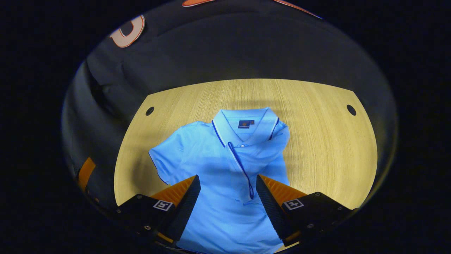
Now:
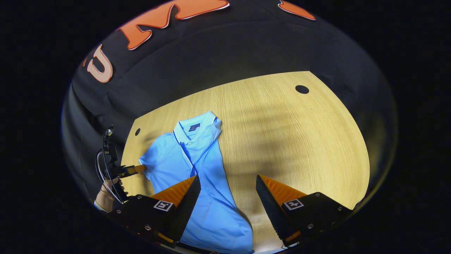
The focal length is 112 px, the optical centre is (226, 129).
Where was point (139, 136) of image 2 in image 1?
[151, 117]
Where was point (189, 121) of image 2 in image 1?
[236, 114]
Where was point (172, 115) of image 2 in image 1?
[206, 98]
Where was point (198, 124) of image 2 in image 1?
[252, 121]
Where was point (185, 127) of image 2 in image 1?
[231, 121]
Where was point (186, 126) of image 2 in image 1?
[233, 119]
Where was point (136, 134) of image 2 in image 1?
[147, 114]
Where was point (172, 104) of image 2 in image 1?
[205, 86]
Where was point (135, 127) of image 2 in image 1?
[147, 104]
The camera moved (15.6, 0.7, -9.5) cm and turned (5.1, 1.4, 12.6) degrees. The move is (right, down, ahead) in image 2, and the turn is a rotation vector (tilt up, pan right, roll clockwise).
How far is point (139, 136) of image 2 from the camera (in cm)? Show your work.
In image 1: (151, 117)
Lens distortion: too large to triangulate
Depth ~ 50.1 cm
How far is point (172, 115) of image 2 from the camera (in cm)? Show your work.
In image 1: (206, 98)
Lens distortion: too large to triangulate
Depth ~ 48.8 cm
